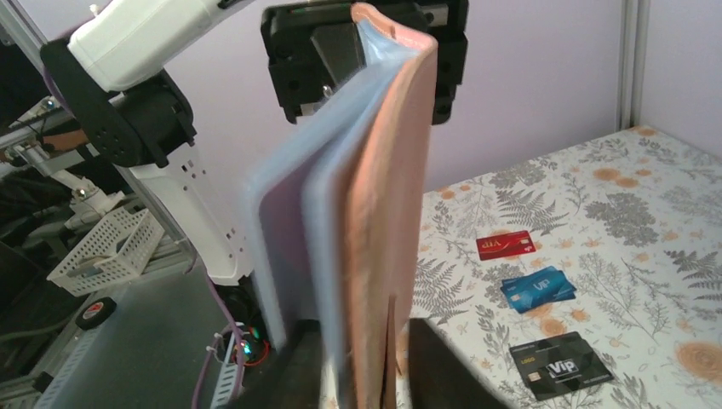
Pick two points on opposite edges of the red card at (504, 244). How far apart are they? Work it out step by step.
True size ≈ 8.4 cm
Opposite edges: (478, 250), (531, 240)
Size in pixels = sqrt((531 - 478)^2 + (250 - 240)^2) = 54 px
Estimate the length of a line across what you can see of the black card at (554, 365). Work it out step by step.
True size ≈ 8.8 cm
Opposite edges: (521, 375), (595, 353)
Size in pixels = sqrt((595 - 521)^2 + (375 - 353)^2) = 77 px
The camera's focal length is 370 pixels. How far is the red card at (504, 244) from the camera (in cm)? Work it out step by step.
Depth = focal length * true size / size in pixels = 370 * 8.4 / 54 = 57.6 cm
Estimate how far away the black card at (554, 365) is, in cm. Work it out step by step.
Depth = focal length * true size / size in pixels = 370 * 8.8 / 77 = 42.3 cm
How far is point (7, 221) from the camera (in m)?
2.129
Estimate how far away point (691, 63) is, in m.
0.597
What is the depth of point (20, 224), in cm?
212.4
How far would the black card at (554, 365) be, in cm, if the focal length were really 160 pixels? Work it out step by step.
Depth = focal length * true size / size in pixels = 160 * 8.8 / 77 = 18.3 cm
